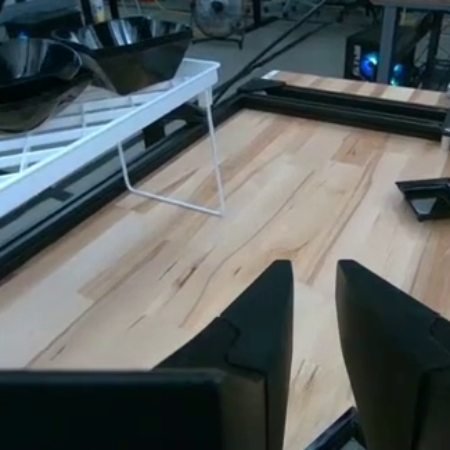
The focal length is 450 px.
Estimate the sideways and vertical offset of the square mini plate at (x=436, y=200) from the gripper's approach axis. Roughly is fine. Move 0.15 m to the right and 0.10 m down.
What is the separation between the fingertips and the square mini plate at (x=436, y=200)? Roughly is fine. It measures 0.39 m.
